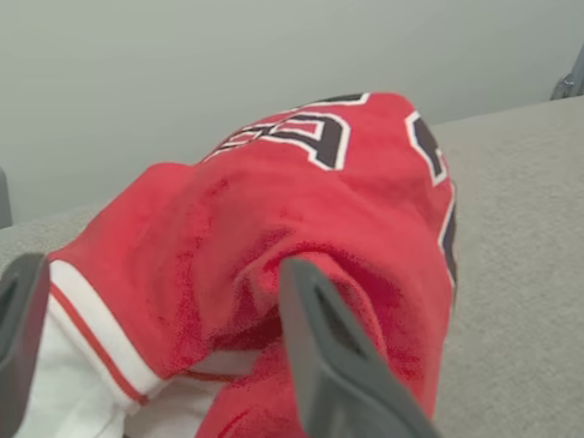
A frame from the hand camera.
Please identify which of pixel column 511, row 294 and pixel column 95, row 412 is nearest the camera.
The closer one is pixel column 95, row 412.
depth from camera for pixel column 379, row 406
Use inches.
I'd estimate 3.0 inches.
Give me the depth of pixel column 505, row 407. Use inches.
About 9.9 inches from the camera.
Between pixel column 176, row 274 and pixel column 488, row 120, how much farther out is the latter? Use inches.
Around 13.7 inches deeper.
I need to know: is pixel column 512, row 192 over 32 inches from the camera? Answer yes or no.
No.
